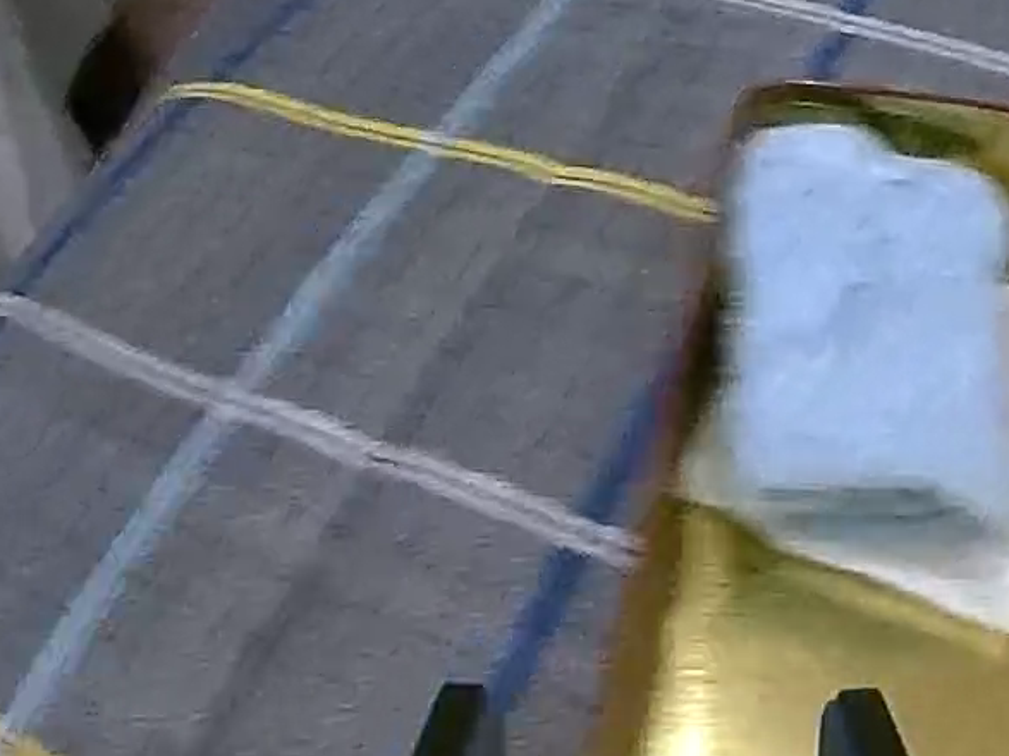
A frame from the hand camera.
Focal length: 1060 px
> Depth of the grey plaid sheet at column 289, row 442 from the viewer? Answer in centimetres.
26.1 centimetres or so.
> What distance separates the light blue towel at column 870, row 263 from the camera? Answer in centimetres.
The depth is 23.2 centimetres.
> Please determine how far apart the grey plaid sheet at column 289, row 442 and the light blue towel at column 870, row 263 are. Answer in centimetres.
It's about 15.1 centimetres.
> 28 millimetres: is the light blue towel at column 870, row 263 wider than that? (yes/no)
Yes.
